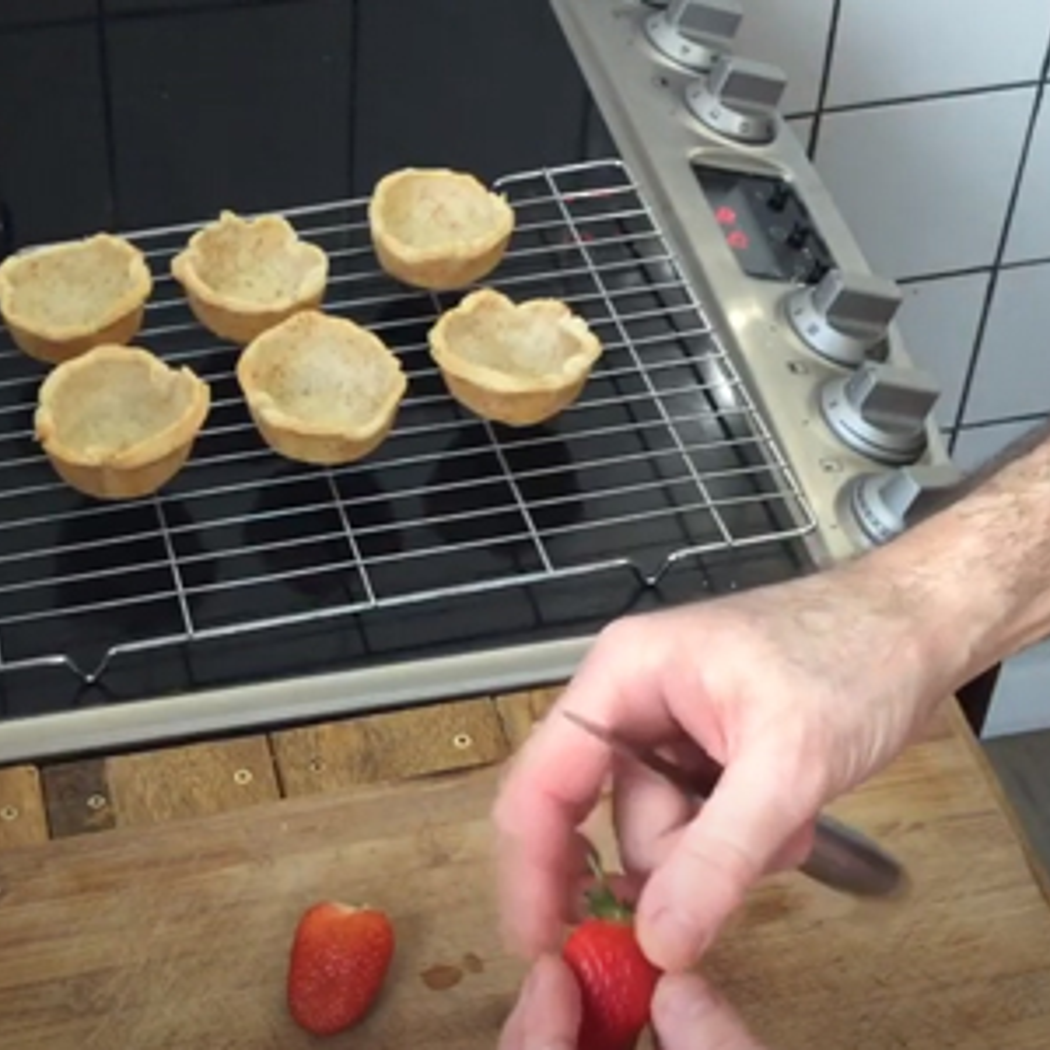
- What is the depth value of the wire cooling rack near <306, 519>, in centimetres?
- 153.9 cm.
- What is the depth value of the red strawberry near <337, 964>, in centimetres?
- 134.5 cm.
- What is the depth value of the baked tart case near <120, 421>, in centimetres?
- 156.9 cm.
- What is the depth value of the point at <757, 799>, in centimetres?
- 120.0 cm.
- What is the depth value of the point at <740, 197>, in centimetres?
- 170.7 cm.
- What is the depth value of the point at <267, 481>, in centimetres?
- 155.6 cm.
